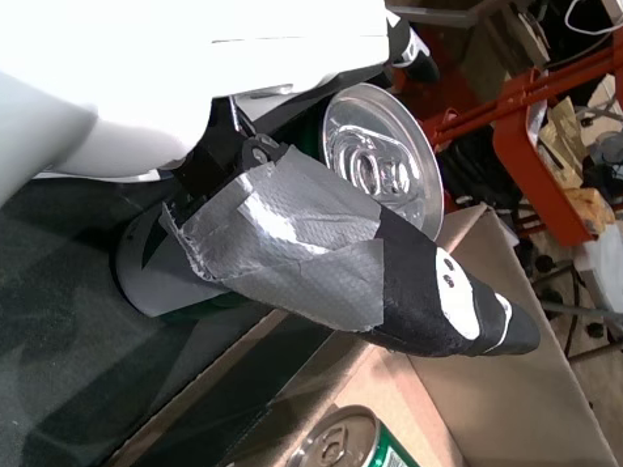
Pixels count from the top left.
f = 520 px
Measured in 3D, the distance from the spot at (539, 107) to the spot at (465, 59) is 1.2 m.
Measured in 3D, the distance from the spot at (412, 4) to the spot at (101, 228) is 2.2 m.
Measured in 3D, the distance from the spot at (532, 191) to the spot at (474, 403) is 1.1 m.
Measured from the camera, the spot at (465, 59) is 2.3 m away.
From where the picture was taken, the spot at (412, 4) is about 2.1 m away.
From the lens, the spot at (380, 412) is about 0.3 m away.
